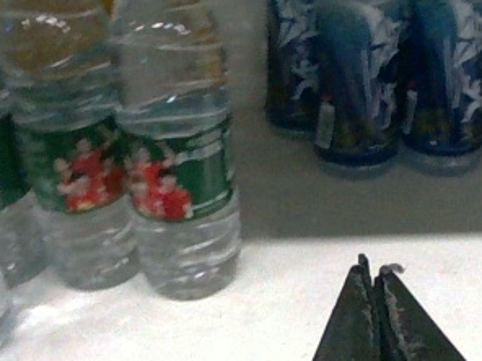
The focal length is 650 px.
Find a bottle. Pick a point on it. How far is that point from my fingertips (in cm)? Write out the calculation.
Where the fingertips would meet: pixel (362, 287), depth: about 10.1 cm
Bottle: pixel (168, 52), depth: about 32.7 cm
Ahead = object depth - fingertip depth = 32.7 - 10.1 = 22.6 cm
Right of the fingertips: about -7.8 cm
Down from the fingertips: about -6.7 cm
Distance = sqrt(ahead^2 + right^2 + down^2) = sqrt(22.6^2 + (-7.8)^2 + (-6.7)^2) = 24.8 cm
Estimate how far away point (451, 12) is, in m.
0.453
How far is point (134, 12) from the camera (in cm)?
32.4
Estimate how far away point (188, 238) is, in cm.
37.2
